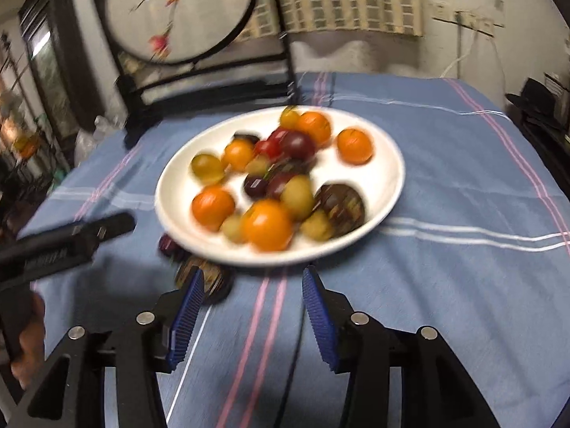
With y measured upward from the image's bottom edge, is the y of the dark purple round fruit near (297, 144) less than the y of the larger orange near (266, 225)?
No.

With only the camera's flash as light, would the dark brown fruit near (341, 202) receive more flash light than the dark purple round fruit near (297, 144)?
Yes.

If the camera may only move in a straight line, which of the dark brown fruit near (341, 202) or the dark purple round fruit near (297, 144) is the longer trip to bump?
The dark purple round fruit.

